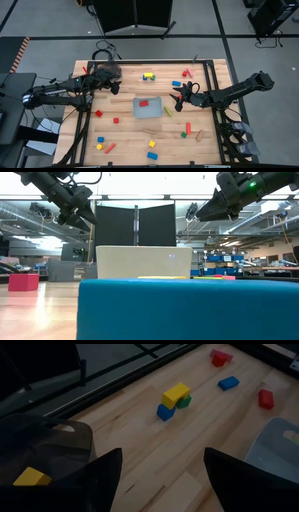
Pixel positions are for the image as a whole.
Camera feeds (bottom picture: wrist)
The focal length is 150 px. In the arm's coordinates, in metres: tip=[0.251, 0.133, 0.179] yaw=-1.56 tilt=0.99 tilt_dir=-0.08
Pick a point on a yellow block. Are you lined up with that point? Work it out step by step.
Yellow block: pixel (32, 476)
Going straight down, the gripper lands at: (142, 504)
Gap right in the image ≈ -0.169 m
Gap up in the image ≈ 0.025 m
Image right, in the arm's axes = (cos(yaw), sin(yaw)) = (cos(-1.56), sin(-1.56)) = (0.011, -1.000)
Image up, in the arm's axes = (-sin(yaw), cos(yaw)) = (1.000, 0.011)
Move = gap right × image right + gap up × image up = -0.169 × (0.011, -1.000) + 0.025 × (1.000, 0.011) = (0.023, 0.169) m
New position = tip + move = (0.251, 0.133) + (0.023, 0.169) = (0.274, 0.302) m
Distance to move = √(0.023² + 0.169²) = 0.171 m
Lined up (within 0.02 m)? 0.171 ≥ 0.02, so no
